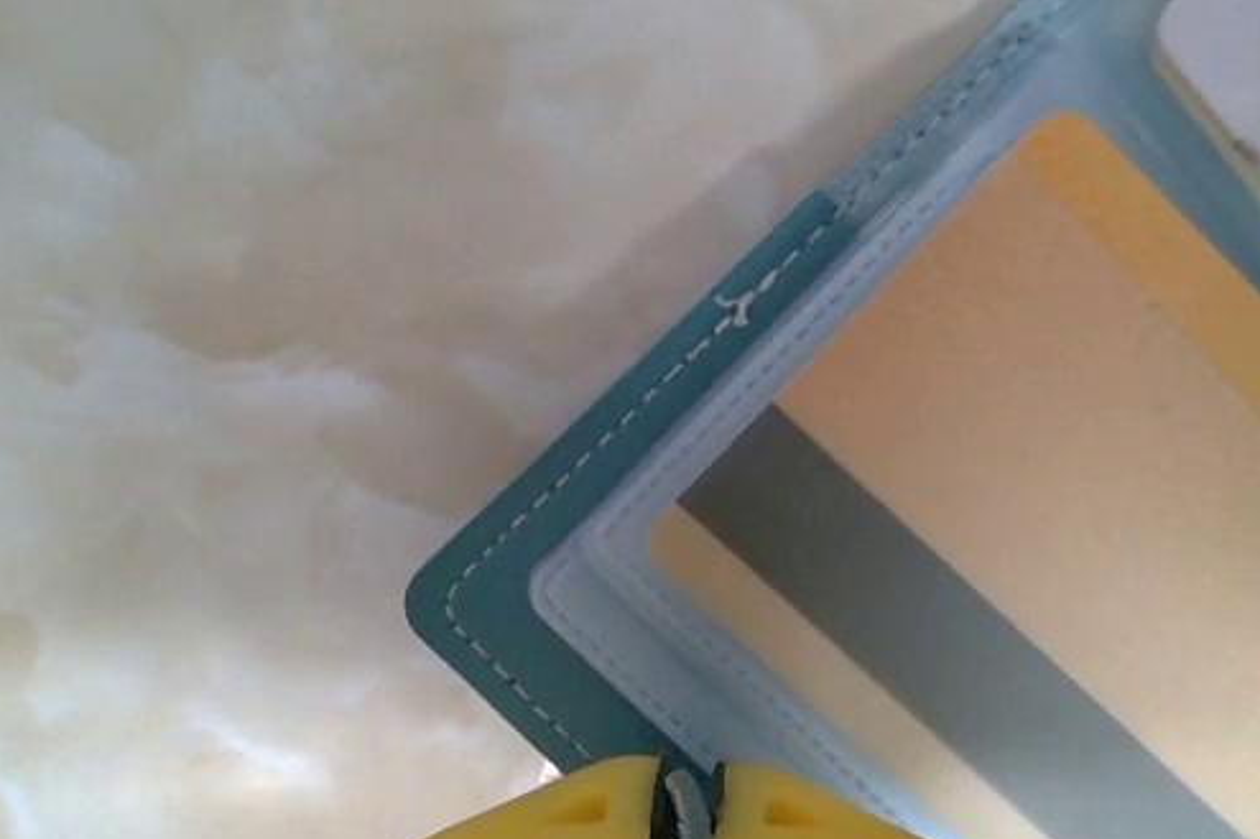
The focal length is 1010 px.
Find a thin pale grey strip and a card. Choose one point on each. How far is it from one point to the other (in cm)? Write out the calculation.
Thin pale grey strip: at (779, 503), depth ≈ 9.3 cm
Card: at (1067, 529), depth ≈ 9.1 cm
Difference across the image ≈ 2.6 cm
Depth difference = 9.3 - 9.1 = 0.2 cm
Straight-line distance = √(difference across the image² + depth difference²) = √(2.6² + 0.2²) = 2.6 cm
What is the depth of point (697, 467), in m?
0.093
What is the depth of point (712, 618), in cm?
9.6
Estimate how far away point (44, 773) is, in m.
0.125
